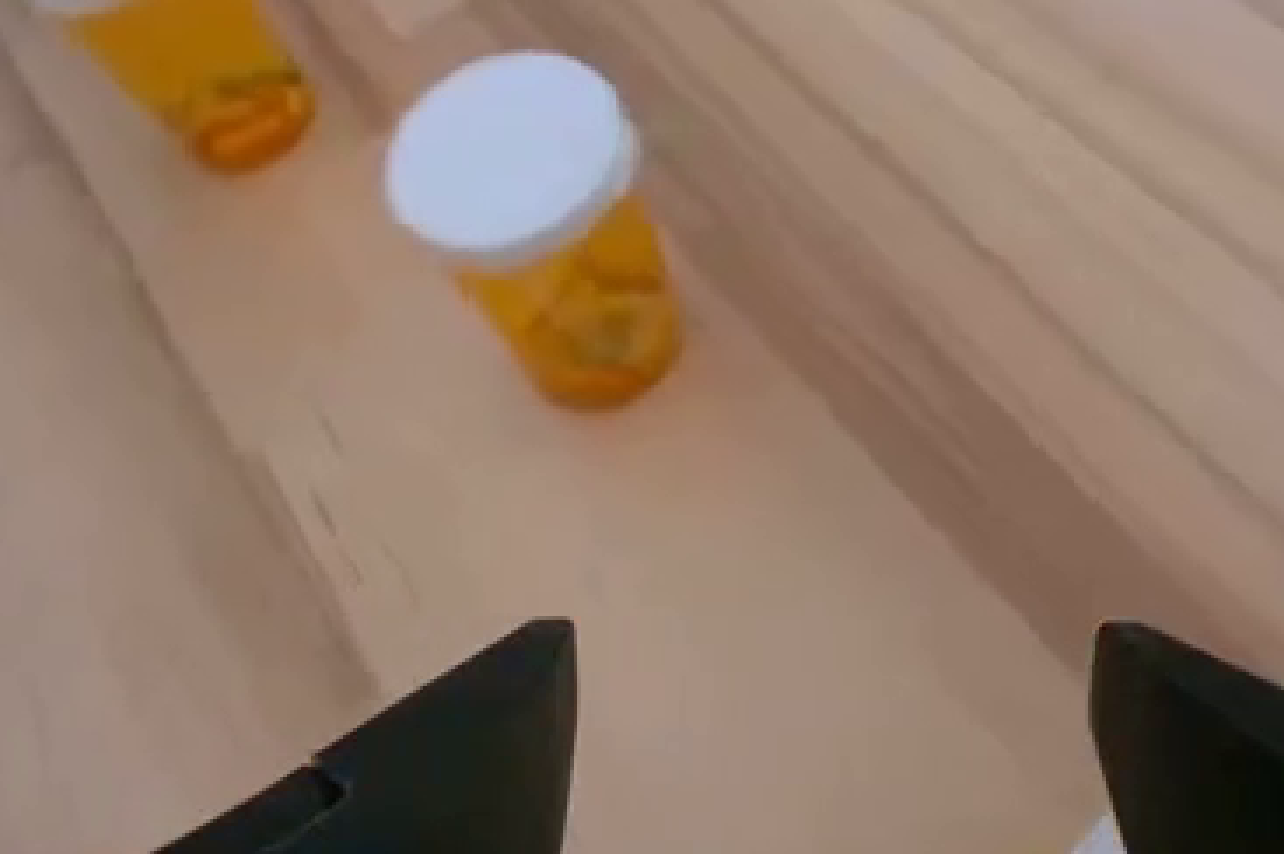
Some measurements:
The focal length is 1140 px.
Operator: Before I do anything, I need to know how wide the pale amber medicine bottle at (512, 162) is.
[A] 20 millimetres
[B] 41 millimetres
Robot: B
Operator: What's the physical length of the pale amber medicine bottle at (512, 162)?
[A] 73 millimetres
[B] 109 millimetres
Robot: A
